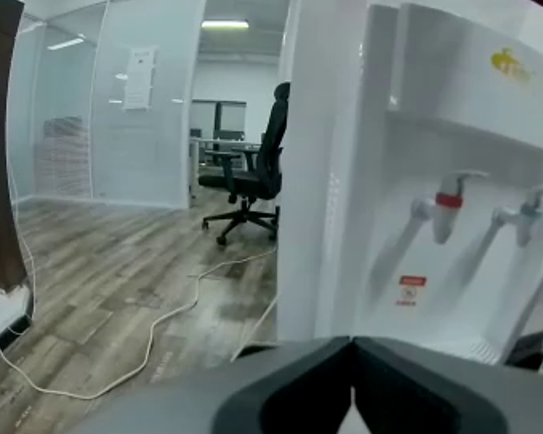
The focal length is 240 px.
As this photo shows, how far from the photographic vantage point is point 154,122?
252.3 centimetres

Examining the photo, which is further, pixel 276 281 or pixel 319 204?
pixel 276 281

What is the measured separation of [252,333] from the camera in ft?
3.024

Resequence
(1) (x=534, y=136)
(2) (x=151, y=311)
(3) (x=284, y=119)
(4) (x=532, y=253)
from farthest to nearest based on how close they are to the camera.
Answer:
(3) (x=284, y=119) → (2) (x=151, y=311) → (4) (x=532, y=253) → (1) (x=534, y=136)

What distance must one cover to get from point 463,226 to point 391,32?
0.215 metres

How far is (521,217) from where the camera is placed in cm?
16.3

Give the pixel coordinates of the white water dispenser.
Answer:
(450, 162)

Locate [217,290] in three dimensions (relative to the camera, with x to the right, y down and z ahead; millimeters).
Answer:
(-282, 366, 1225)

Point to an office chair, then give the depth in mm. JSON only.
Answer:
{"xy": [269, 168], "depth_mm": 1826}

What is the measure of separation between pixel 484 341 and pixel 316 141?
0.471m

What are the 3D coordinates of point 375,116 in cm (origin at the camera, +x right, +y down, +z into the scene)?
(8.0, -8.3, 17.3)

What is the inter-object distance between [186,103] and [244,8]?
1.716 meters

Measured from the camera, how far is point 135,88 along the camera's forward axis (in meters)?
2.452

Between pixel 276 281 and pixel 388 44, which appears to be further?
pixel 276 281

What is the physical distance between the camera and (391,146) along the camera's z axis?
0.199 metres

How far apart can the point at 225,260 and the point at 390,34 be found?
1507 millimetres

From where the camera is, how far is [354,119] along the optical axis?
18.2cm

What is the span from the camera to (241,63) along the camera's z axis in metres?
4.215

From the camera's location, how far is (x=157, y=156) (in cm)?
261.2
